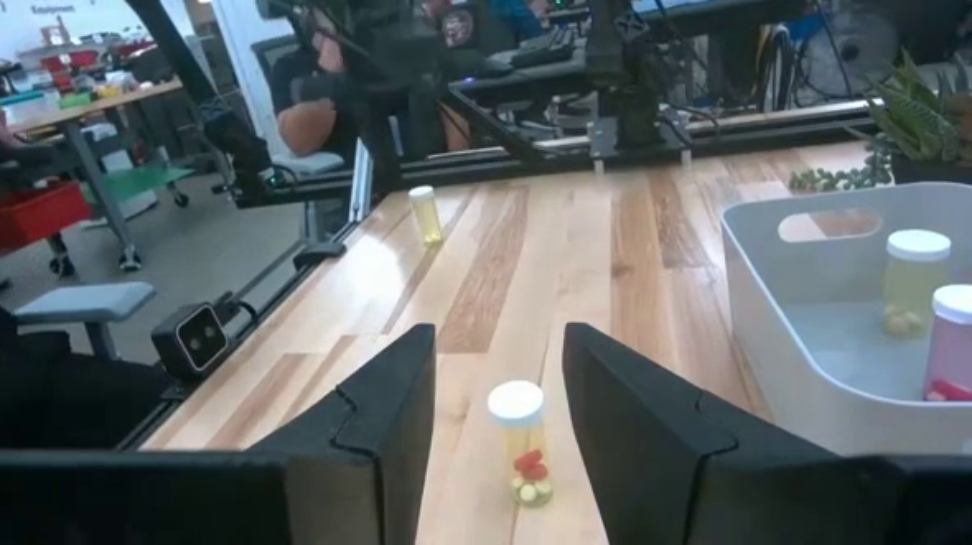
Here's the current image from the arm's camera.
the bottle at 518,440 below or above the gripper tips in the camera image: Below.
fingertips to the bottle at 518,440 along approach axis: 11.3 cm.
